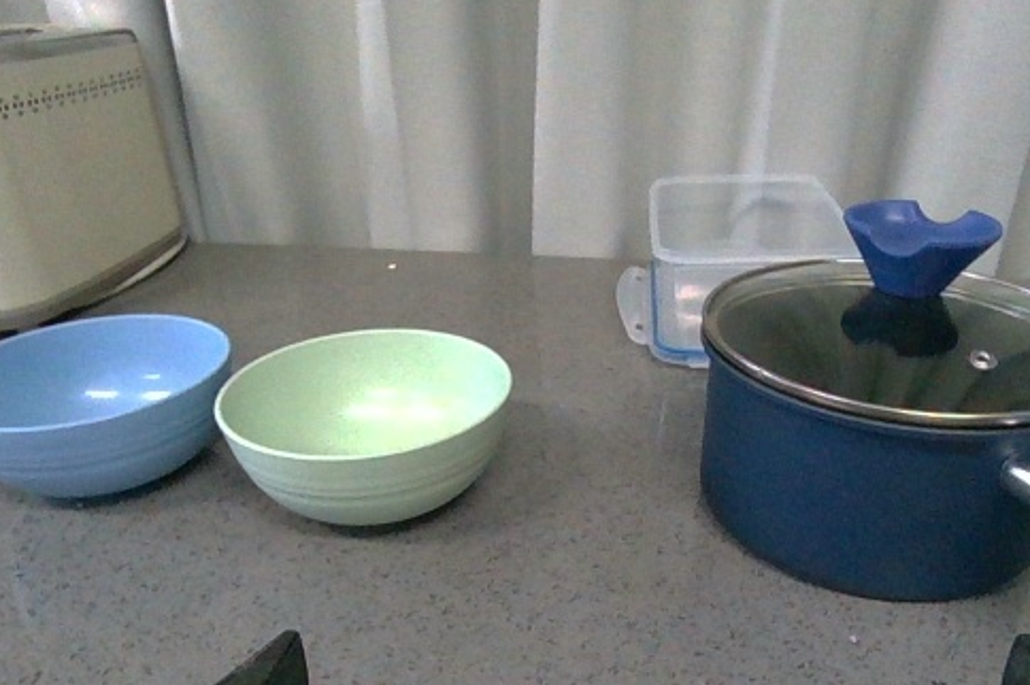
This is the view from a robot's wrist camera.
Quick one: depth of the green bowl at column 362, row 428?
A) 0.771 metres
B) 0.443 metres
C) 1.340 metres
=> B
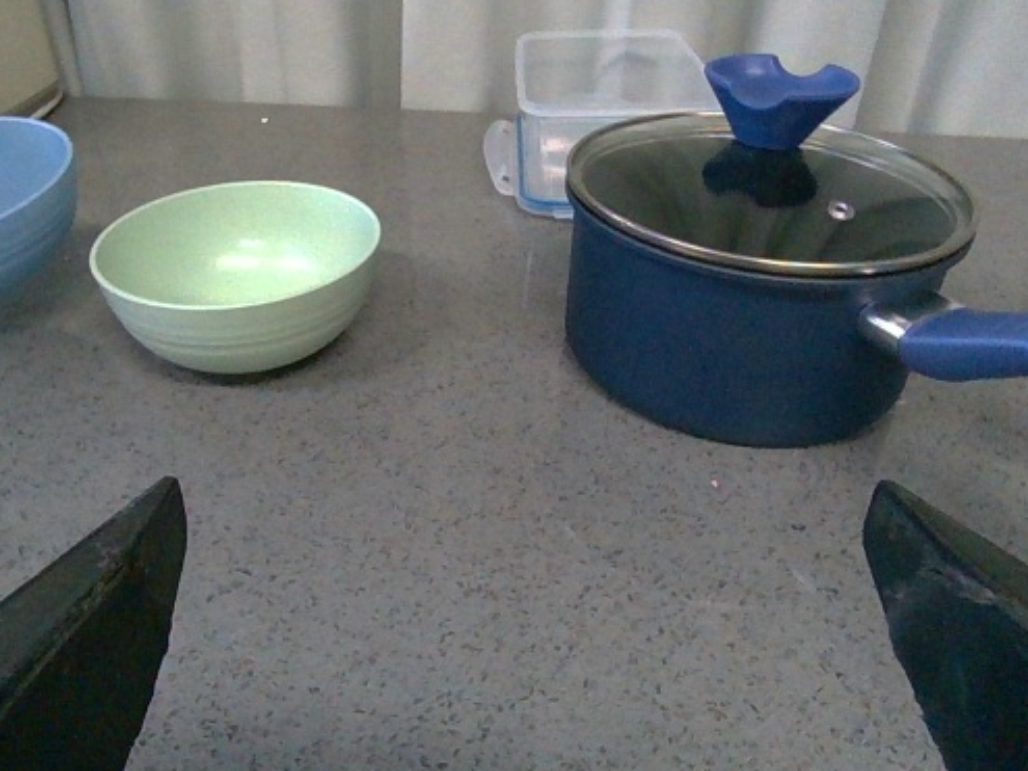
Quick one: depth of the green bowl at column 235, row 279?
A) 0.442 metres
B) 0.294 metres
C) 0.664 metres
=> A
